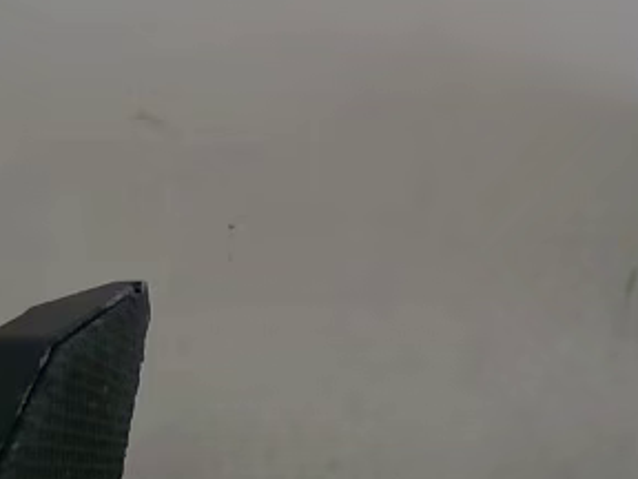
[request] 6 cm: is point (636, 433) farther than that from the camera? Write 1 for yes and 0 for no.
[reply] 1
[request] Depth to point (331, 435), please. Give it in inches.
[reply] 6.0 in
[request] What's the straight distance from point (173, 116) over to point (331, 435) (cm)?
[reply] 12.0 cm
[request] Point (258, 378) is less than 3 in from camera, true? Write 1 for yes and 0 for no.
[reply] 0
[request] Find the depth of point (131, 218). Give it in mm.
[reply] 205 mm
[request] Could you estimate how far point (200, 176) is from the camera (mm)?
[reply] 218 mm
